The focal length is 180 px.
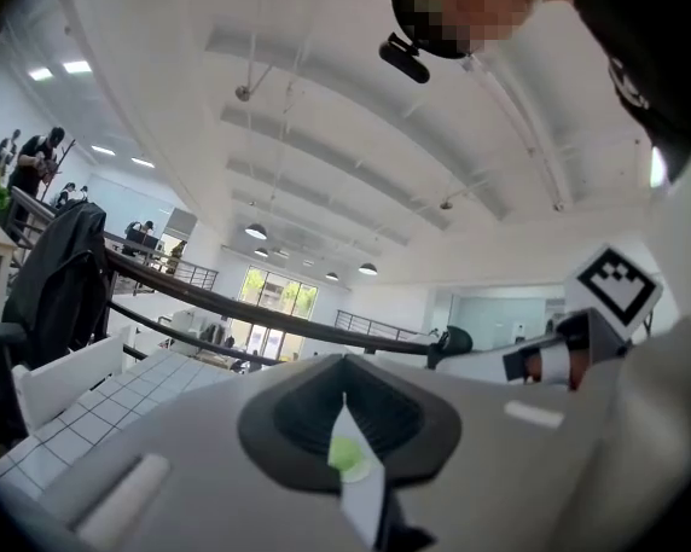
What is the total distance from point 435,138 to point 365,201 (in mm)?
2290

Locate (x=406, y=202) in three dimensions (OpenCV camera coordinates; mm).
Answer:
(1362, -1622, 3751)

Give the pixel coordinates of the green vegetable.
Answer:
(346,453)

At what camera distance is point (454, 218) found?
385.4 cm

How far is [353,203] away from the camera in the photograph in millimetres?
4433

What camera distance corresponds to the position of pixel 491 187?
2566 mm

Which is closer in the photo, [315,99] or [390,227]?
[315,99]

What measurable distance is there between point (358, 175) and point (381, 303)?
12.867ft

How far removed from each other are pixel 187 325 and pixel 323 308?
4648mm

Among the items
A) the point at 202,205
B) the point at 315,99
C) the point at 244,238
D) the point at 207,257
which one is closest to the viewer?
the point at 315,99

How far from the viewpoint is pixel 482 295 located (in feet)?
15.675

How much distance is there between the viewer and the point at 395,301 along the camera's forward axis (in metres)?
5.465

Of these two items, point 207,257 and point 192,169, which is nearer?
point 192,169

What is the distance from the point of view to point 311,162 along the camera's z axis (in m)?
3.329

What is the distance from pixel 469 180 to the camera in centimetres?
254.4

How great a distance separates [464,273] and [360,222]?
9.580 ft

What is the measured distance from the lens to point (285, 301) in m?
6.118

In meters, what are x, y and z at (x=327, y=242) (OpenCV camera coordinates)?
(-0.622, -1.208, 6.384)
